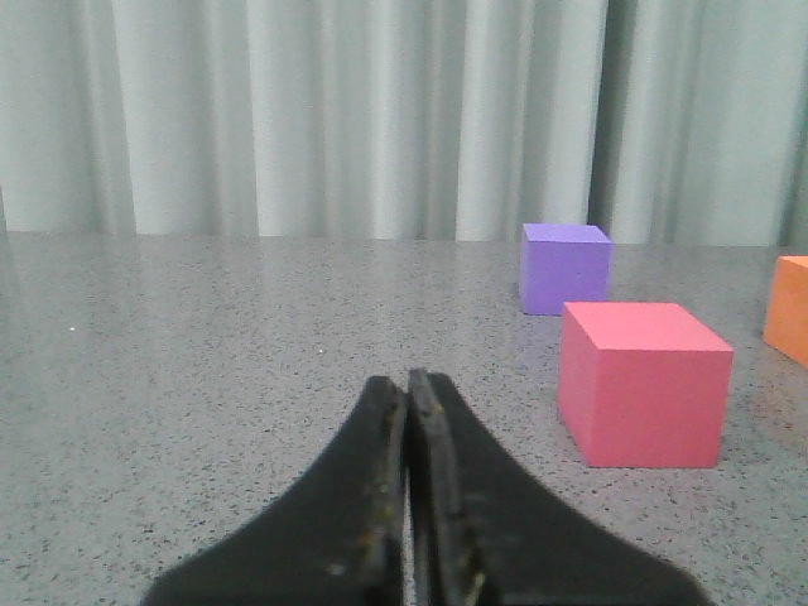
> If the orange cube seen at (787, 321) were stacked directly on top of the pinkish-red cube seen at (644, 384), which way would the orange cube seen at (787, 321) have to shift sideways in the image: right or left?
Left.
> Making a two-panel strip of the orange cube seen at (787, 321) and the pinkish-red cube seen at (644, 384) arranged as they are in the photo, which panel goes on the left, the orange cube seen at (787, 321) or the pinkish-red cube seen at (644, 384)?
The pinkish-red cube.
> Of the pinkish-red cube seen at (644, 384) and the orange cube seen at (787, 321), is the pinkish-red cube seen at (644, 384) the one that isn't nearer the camera?
No.
